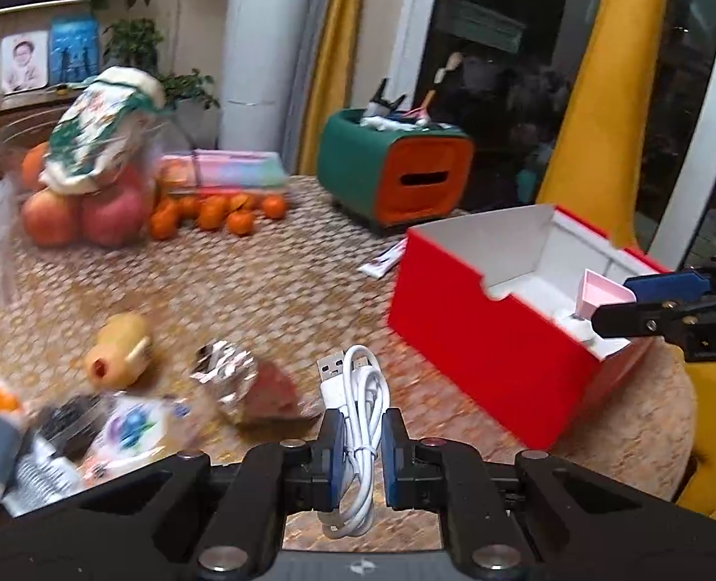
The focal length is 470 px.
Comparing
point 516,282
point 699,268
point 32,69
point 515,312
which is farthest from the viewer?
point 32,69

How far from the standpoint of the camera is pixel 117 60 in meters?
1.519

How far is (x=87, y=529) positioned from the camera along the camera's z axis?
5.8cm

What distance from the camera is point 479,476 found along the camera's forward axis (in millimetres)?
84

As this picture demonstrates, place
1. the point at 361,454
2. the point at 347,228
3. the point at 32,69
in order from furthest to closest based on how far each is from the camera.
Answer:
the point at 32,69 > the point at 347,228 > the point at 361,454

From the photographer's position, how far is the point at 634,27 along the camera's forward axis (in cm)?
55.0

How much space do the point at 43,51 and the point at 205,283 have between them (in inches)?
65.28

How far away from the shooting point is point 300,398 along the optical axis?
0.367m

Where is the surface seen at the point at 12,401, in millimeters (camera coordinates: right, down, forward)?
(-241, 74, 253)

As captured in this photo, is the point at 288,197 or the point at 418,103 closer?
the point at 288,197

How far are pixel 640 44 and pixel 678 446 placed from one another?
58.9 cm

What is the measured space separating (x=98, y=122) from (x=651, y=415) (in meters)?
0.706

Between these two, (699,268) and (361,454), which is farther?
(699,268)

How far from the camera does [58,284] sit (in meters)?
0.439

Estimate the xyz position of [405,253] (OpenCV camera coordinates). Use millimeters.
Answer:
(44, -34, 426)

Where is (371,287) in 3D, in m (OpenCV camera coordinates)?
(0.016, -0.004, 0.533)

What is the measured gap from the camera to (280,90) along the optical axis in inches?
65.36

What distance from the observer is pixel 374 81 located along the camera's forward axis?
5.584 feet

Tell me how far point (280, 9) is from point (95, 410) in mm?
1638

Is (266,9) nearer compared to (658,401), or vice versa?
(658,401)

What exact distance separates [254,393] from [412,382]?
0.536 ft

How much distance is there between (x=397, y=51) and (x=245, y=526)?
1.812 m

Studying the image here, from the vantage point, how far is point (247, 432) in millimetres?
331
